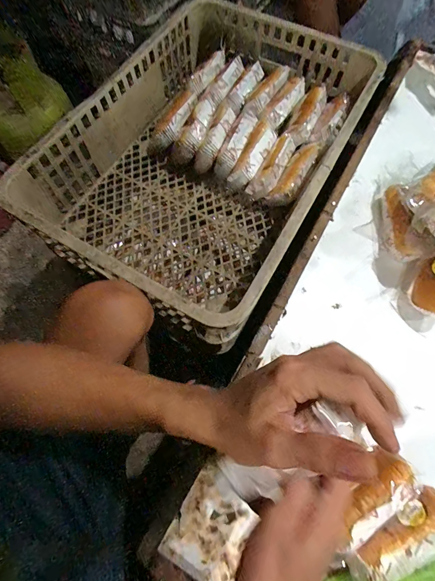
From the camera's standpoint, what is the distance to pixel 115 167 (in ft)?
2.014

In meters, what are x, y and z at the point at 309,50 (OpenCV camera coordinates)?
(0.187, -0.489, 0.612)

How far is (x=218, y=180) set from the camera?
1.915 feet

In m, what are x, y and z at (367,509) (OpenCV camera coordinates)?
(0.171, 0.251, 0.339)

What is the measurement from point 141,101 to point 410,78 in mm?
654

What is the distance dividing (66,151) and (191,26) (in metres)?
0.399

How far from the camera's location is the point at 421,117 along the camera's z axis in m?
0.683

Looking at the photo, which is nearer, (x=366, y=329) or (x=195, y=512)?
(x=195, y=512)

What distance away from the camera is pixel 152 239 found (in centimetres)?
55.6

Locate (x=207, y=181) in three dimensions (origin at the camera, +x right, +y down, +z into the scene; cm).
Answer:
(-2.2, -22.0, 59.1)

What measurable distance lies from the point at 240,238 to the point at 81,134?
351mm

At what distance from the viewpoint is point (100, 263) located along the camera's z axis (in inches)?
15.19

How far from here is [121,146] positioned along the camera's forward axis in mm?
632

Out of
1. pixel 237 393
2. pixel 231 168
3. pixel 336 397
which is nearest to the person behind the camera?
pixel 336 397

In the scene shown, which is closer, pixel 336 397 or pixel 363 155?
pixel 336 397

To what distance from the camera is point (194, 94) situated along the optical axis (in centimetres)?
62.8

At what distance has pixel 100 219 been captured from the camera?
22.48 inches

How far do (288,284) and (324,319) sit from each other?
82 millimetres

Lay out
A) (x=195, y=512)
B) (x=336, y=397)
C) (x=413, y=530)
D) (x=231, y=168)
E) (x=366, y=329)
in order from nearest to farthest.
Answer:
1. (x=336, y=397)
2. (x=413, y=530)
3. (x=195, y=512)
4. (x=366, y=329)
5. (x=231, y=168)

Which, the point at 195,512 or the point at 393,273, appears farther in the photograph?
the point at 393,273

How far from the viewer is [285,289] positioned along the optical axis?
19.18 inches

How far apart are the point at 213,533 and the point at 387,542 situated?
0.203m

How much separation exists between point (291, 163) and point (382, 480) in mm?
518
